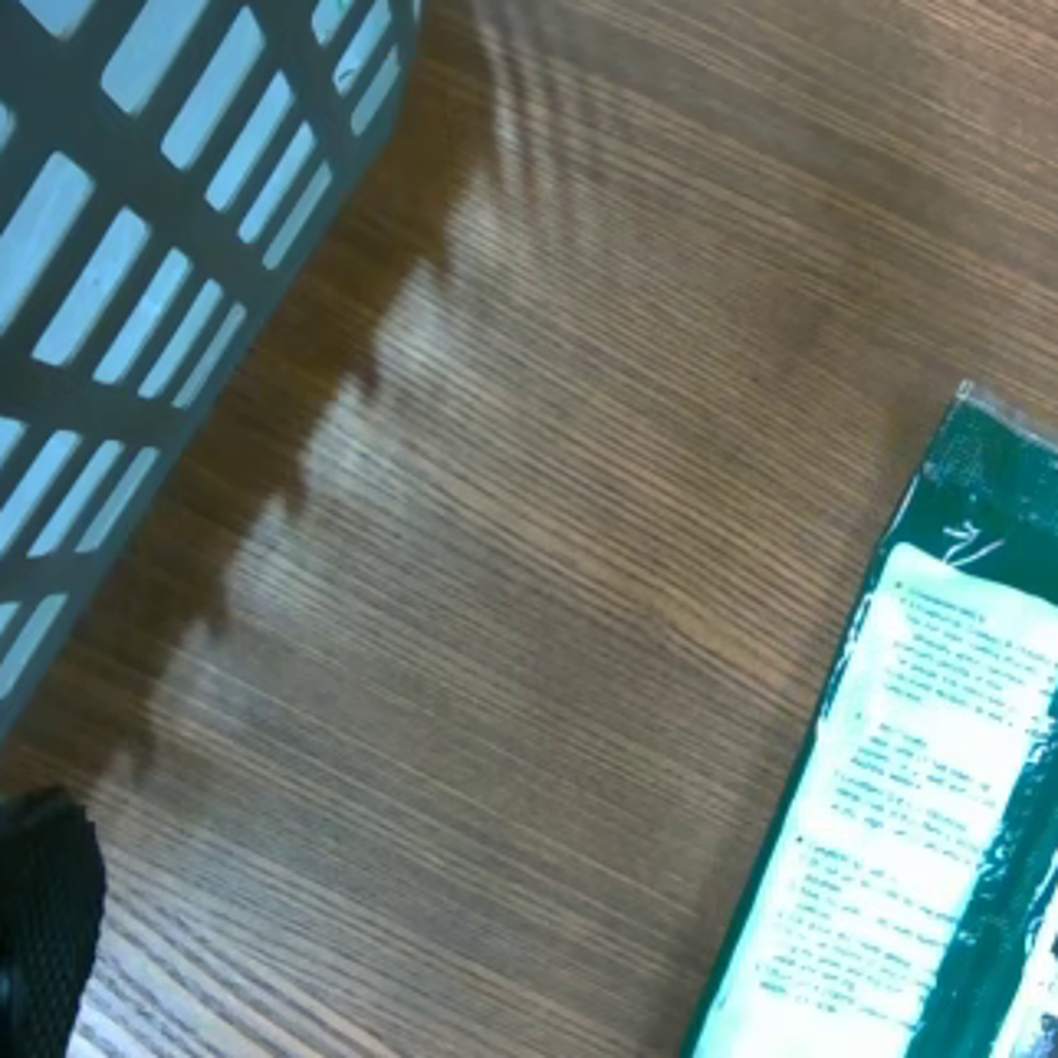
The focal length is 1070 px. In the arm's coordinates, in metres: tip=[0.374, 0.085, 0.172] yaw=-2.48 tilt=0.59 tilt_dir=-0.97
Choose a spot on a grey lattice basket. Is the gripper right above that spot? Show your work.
Grey lattice basket: pixel (1, 100)
Going straight down, the gripper lands at: (628, 694)
Gap right in the picture ≈ -0.074 m
Gap up in the picture ≈ 0.079 m
Picture right, in the arm's axes = (cos(yaw), sin(yaw)) = (cos(-2.48), sin(-2.48)) = (-0.789, -0.614)
Picture up, in the arm's axes = (-sin(yaw), cos(yaw)) = (0.614, -0.789)
Move = gap right × picture right + gap up × picture up = -0.074 × (-0.789, -0.614) + 0.079 × (0.614, -0.789) = (0.107, -0.017) m
Goal = tip + move = (0.374, 0.085) + (0.107, -0.017) = (0.481, 0.068) m
Distance to move = √(0.107² + (-0.017)²) = 0.108 m
Lined up (within 0.02 m)? 0.108 ≥ 0.02, so no
